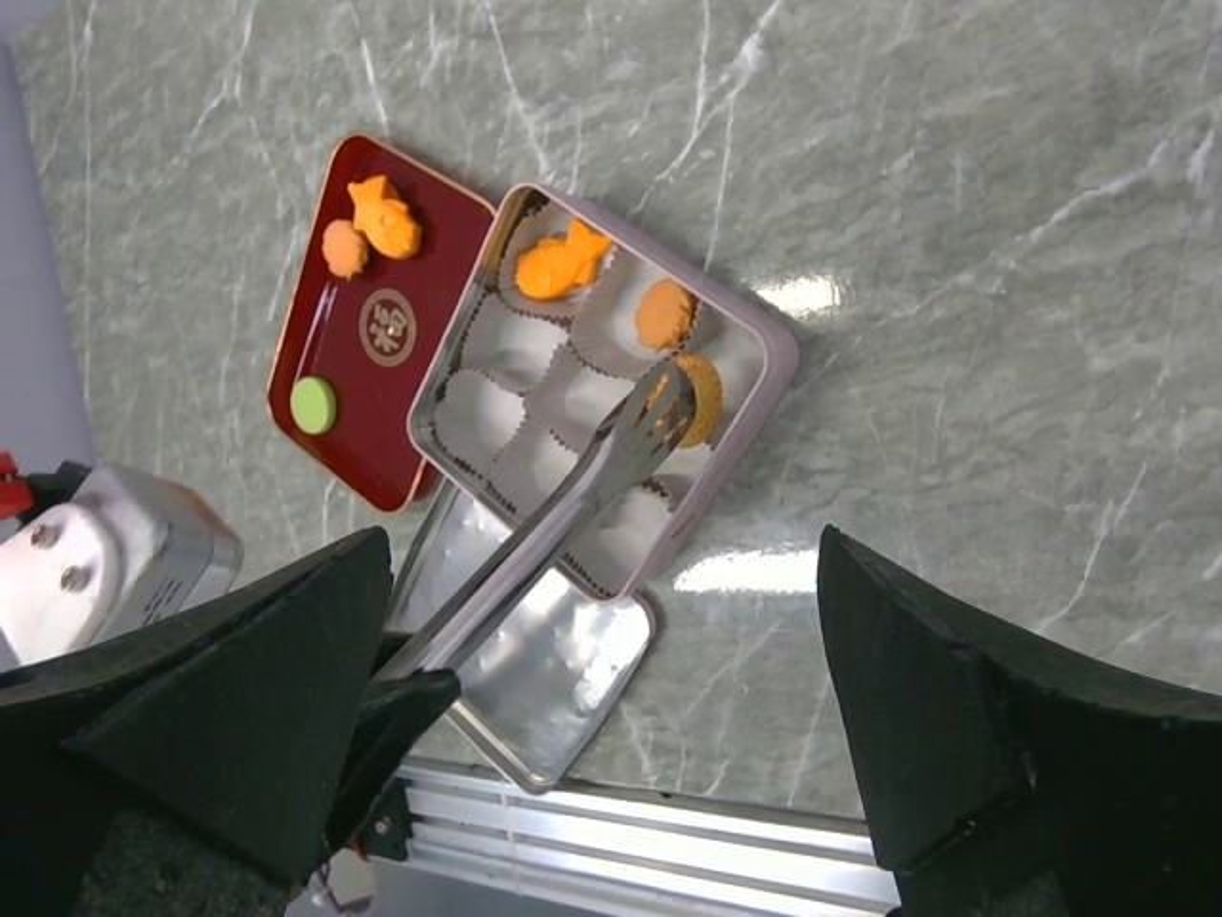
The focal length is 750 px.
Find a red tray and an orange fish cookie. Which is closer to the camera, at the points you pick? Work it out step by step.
Red tray: pixel (333, 339), depth ≈ 57.7 cm
Orange fish cookie: pixel (562, 266), depth ≈ 44.7 cm
Compare the depths: 44.7 < 57.7
Closer: orange fish cookie
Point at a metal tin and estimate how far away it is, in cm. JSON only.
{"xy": [545, 682], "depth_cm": 52.7}
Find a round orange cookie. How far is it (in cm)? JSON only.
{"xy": [669, 306], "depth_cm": 41.6}
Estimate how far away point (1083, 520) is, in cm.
35.8
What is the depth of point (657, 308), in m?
0.423
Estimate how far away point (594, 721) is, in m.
0.505
